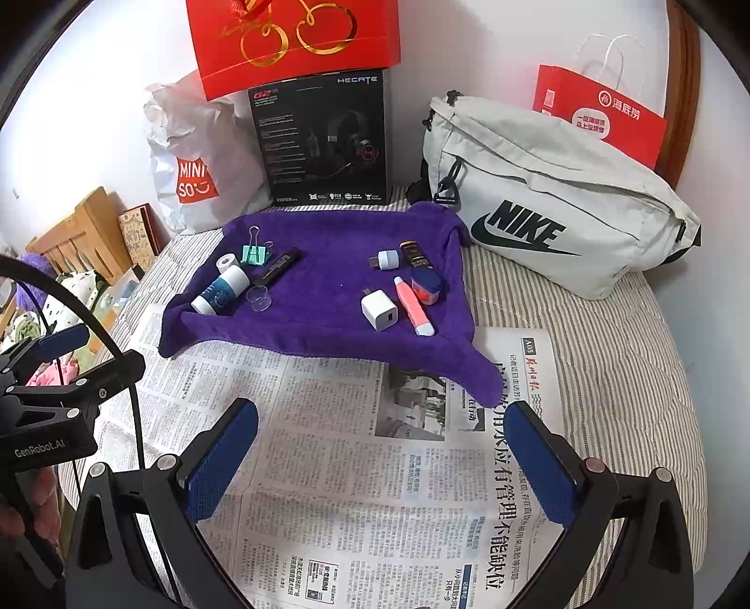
Moving the green binder clip the greatest distance sideways to touch a side border, which border, left or right, would it touch?
=> right
If the photo were rotated 90 degrees counterclockwise, would the white charger appear below or above the green binder clip?
=> above
If I pad the canvas so the grey Nike bag @ (553, 196) ends up centred, which side needs no padding, right or left?
=> left
